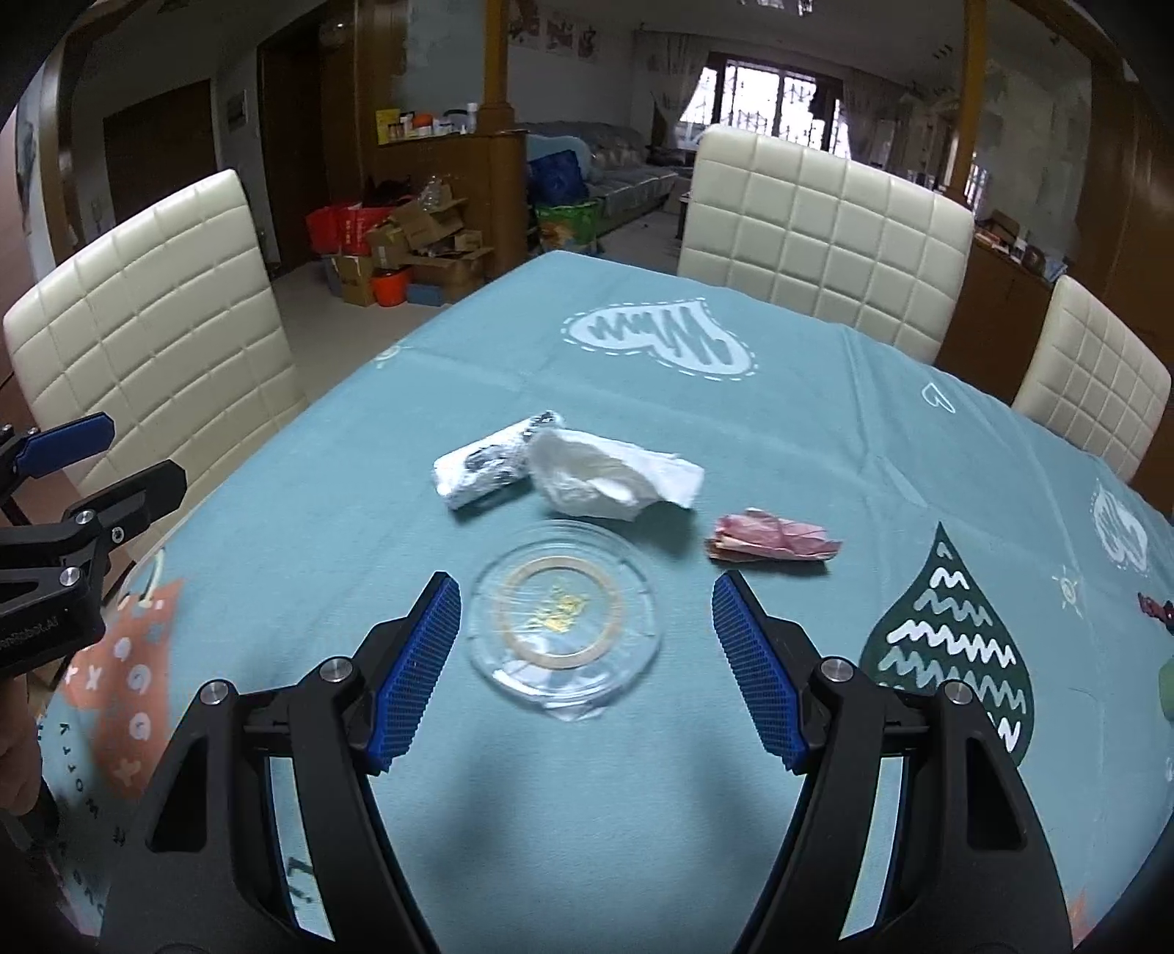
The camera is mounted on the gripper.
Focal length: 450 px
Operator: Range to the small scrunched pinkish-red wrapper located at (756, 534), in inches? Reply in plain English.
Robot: Maybe 8.1 inches.
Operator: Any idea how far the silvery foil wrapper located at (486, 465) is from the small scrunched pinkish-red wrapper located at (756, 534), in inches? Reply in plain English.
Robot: The distance is about 5.4 inches.
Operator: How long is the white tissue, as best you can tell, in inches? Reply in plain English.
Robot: Probably 3.1 inches.
